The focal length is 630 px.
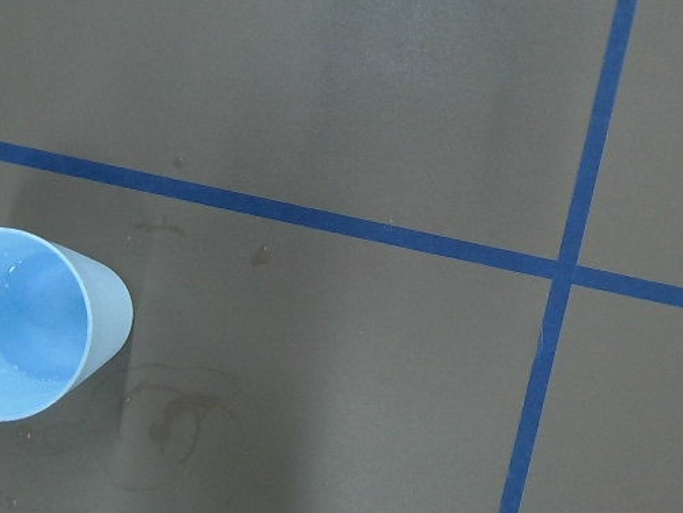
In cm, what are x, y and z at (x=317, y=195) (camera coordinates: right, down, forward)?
(-1.2, -3.2, 32.5)

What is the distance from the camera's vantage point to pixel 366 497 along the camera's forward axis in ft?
1.060

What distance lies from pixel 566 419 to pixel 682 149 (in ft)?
0.490

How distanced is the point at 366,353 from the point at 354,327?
0.015 metres

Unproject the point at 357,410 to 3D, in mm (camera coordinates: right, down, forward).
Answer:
(8, 80, 323)

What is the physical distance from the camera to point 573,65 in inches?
12.82

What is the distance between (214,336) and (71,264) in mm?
96

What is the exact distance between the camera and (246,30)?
1.070ft

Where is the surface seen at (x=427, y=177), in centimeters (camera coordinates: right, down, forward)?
(4.4, -4.0, 32.5)

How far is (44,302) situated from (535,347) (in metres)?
0.251

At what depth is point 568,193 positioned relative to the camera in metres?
0.325

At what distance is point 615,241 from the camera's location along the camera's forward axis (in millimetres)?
325

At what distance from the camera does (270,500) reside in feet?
1.060

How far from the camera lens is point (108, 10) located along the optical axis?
1.071ft

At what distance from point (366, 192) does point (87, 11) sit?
0.569ft

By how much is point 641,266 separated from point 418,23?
168 millimetres

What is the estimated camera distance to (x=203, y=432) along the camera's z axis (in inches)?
12.73

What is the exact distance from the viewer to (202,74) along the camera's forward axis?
1.069ft
